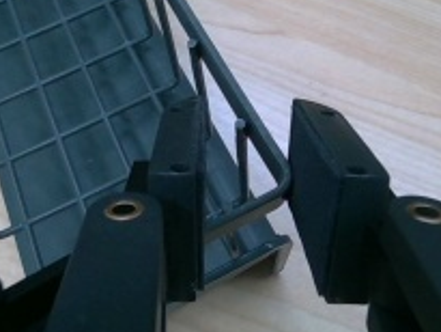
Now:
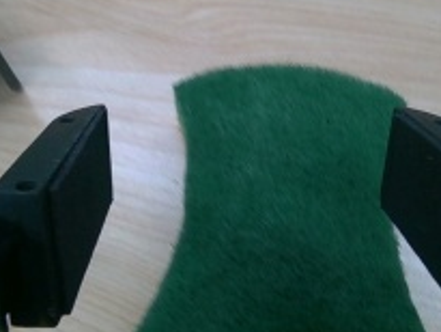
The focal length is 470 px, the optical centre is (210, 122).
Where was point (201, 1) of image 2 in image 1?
hidden
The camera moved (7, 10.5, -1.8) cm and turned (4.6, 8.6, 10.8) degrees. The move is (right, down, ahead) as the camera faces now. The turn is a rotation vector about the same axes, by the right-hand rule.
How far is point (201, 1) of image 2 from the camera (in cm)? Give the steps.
Match in image 1: hidden, so can't triangulate
Depth ≈ 21.6 cm
